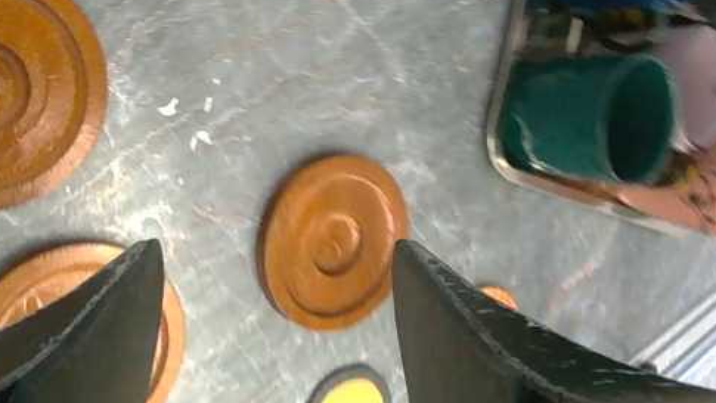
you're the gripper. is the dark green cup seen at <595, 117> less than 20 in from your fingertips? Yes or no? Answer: Yes.
